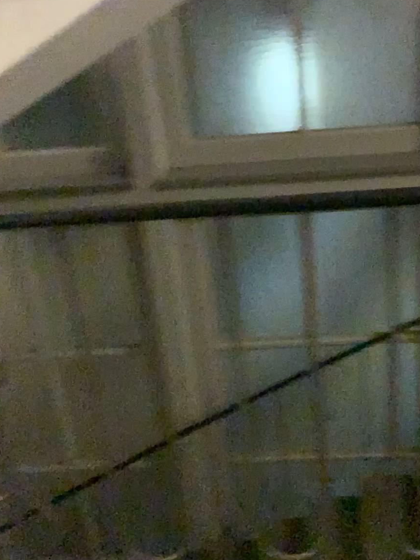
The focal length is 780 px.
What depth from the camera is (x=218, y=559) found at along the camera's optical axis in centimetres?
467

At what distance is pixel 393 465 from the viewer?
15.5ft

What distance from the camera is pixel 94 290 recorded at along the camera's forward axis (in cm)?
448

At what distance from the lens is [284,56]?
388cm

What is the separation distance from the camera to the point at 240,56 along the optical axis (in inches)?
154

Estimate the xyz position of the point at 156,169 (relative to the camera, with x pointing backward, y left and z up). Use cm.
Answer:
(-410, 28, 58)

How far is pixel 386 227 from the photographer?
169 inches

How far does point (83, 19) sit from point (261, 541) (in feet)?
11.9

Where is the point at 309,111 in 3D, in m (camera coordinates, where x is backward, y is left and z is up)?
(-3.98, -0.52, 0.88)

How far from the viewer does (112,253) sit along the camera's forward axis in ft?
14.4

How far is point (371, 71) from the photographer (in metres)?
3.84

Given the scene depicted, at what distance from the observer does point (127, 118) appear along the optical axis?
3991 millimetres

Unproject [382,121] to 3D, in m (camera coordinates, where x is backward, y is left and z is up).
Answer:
(-3.92, -0.88, 0.81)
